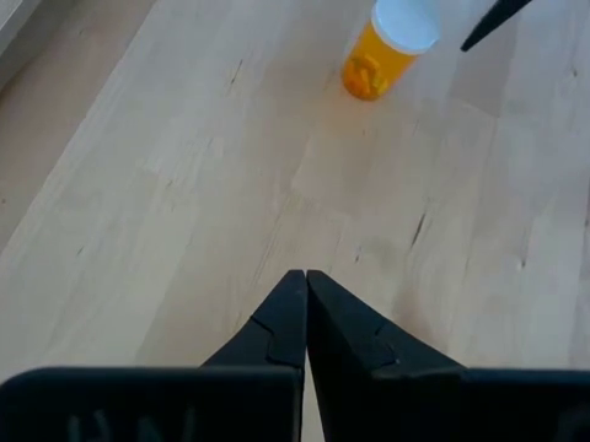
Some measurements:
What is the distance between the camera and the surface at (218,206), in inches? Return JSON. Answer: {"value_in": 10.1}
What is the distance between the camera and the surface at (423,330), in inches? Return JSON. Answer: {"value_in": 10.9}
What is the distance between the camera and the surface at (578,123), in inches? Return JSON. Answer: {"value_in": 14.7}
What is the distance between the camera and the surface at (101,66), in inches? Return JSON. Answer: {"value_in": 10.1}
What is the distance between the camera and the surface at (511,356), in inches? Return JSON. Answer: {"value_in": 11.4}
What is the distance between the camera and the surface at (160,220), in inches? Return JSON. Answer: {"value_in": 9.5}
